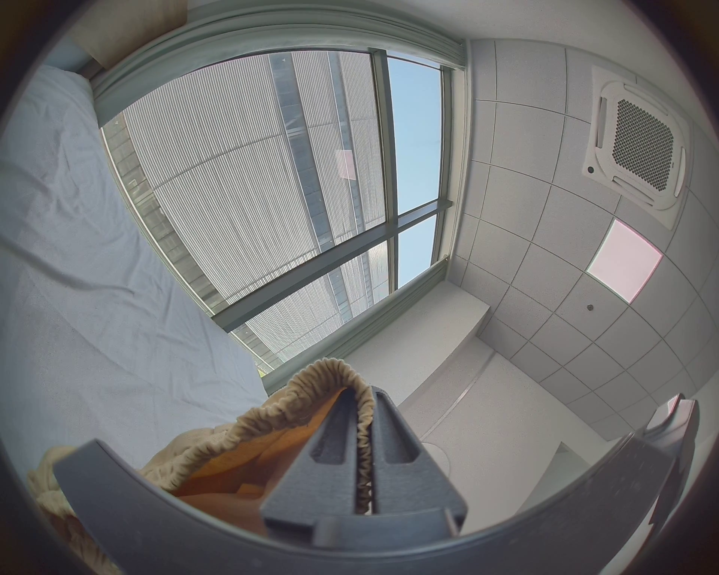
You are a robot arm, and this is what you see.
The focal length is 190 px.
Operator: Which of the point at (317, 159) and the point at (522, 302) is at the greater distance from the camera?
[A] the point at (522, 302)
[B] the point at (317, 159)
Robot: A
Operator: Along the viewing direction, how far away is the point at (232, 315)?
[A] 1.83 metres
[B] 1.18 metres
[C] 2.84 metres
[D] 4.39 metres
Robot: B
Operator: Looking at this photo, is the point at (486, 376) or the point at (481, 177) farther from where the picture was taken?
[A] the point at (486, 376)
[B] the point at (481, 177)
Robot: A
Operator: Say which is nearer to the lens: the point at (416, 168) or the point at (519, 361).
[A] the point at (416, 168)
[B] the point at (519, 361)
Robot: A
